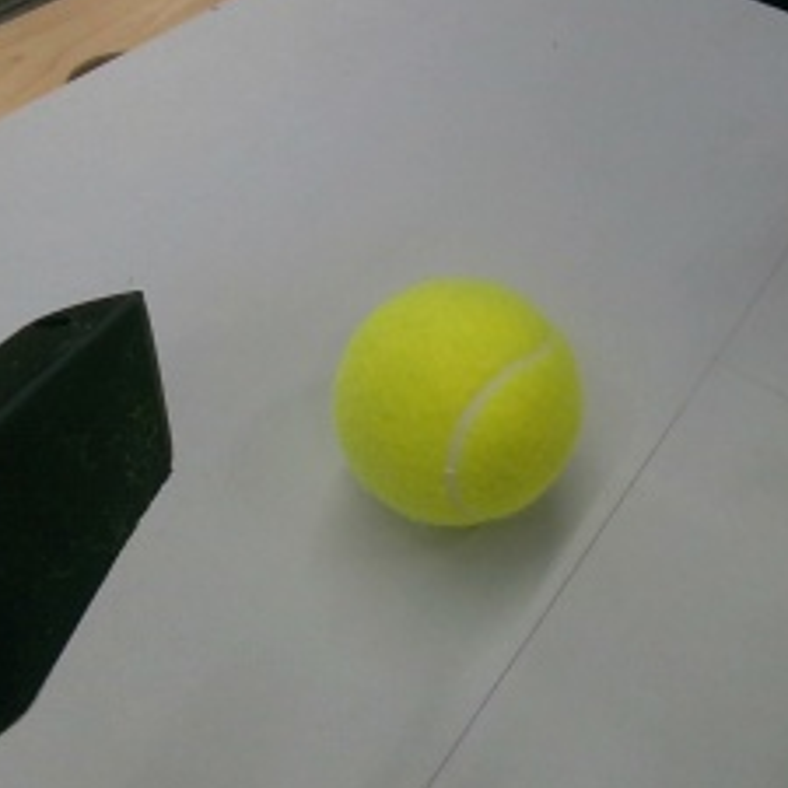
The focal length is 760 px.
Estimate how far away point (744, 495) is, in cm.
23.3
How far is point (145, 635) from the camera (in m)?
0.20
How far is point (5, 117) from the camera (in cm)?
31.9
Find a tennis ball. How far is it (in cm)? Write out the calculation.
Location: (457, 401)
Edge pixels: (334, 402), (579, 402)
Size in pixels = 579 - 334 = 245 px
Physical size ≈ 6.2 cm
Depth = focal length * physical size / size in pixels = 760 * 6.2 / 245 = 19.2 cm
